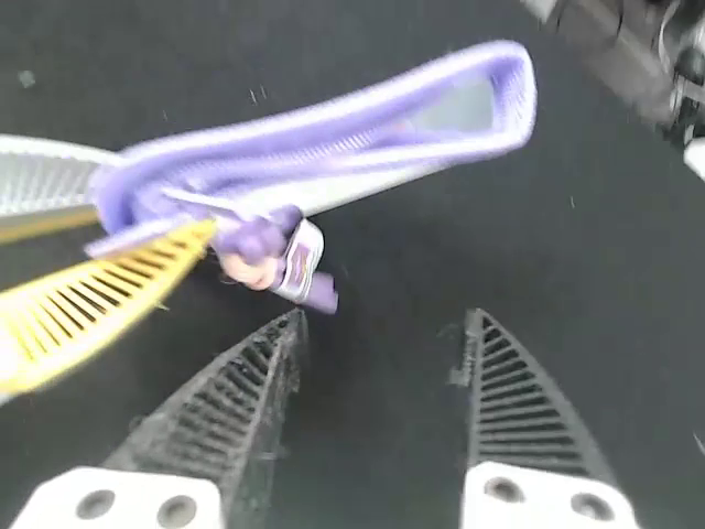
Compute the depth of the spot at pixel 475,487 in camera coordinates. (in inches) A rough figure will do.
That's 3 in.

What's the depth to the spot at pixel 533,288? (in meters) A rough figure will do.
0.35 m or so.

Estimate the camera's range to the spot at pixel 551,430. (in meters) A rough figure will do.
0.09 m, roughly.

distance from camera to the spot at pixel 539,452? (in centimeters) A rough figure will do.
I'd say 9 cm.

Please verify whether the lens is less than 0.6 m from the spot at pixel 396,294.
yes

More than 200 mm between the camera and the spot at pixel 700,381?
yes

